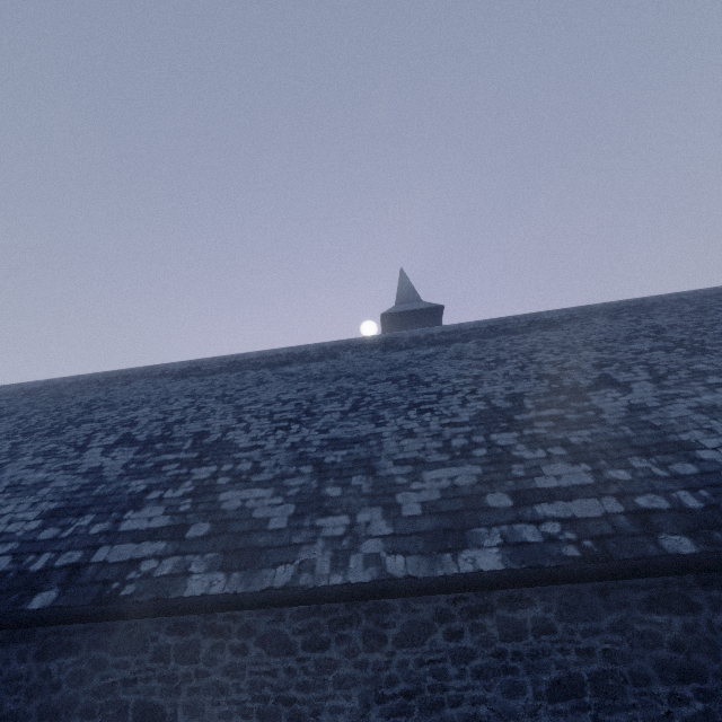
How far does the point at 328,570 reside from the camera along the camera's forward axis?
4.51 meters

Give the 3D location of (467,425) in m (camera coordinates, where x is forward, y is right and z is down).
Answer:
(6.98, 2.06, 1.26)

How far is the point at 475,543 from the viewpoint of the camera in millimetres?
4559

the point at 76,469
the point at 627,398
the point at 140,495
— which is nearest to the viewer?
the point at 140,495

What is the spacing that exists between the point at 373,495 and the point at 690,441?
4.99m

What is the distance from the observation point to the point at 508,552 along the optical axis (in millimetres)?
4371

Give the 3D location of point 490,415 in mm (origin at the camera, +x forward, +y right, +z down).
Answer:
(7188, 2572, 1089)

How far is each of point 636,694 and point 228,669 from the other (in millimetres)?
4506

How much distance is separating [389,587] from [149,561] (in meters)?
3.43

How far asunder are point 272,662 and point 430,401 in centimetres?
540

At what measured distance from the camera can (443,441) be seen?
261 inches

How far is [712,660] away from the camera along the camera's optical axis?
3811mm

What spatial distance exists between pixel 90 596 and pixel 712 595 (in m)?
7.44

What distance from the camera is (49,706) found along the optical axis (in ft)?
14.4

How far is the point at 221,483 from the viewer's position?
6.45m

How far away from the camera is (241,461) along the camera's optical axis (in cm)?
700

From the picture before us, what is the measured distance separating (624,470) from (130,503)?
314 inches

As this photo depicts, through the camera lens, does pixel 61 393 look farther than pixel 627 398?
Yes

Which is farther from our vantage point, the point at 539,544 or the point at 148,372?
the point at 148,372

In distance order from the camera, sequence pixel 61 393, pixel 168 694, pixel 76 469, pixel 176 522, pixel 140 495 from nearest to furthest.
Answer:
pixel 168 694 → pixel 176 522 → pixel 140 495 → pixel 76 469 → pixel 61 393

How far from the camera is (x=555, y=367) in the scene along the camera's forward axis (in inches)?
342

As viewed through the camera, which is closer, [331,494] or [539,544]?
[539,544]

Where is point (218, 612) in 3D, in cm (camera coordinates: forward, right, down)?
(436, -172, 303)
